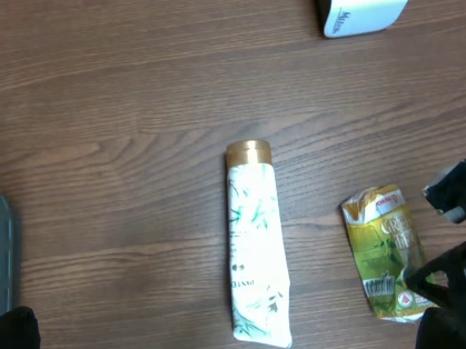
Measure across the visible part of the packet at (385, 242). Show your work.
True size ≈ 13.9 cm
Edge pixels: (368, 189), (410, 322)
Size in pixels = √((410 - 368)² + (322 - 189)²) = 139 px
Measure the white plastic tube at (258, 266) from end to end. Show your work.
True size ≈ 20.2 cm
Edge pixels: (250, 140), (264, 342)
Size in pixels = √((264 - 250)² + (342 - 140)²) = 202 px
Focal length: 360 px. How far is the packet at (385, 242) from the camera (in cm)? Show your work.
Depth = focal length × true size / size in pixels = 360 × 13.9 / 139 = 36.0 cm
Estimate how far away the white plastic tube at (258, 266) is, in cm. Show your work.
Depth = focal length × true size / size in pixels = 360 × 20.2 / 202 = 36.0 cm
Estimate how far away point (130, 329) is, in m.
0.385
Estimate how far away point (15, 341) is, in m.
0.086
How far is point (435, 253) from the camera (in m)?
0.403
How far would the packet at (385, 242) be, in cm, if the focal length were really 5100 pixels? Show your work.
Depth = focal length × true size / size in pixels = 5100 × 13.9 / 139 = 510.0 cm
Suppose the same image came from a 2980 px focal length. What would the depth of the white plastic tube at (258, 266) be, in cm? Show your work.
Depth = focal length × true size / size in pixels = 2980 × 20.2 / 202 = 298.0 cm
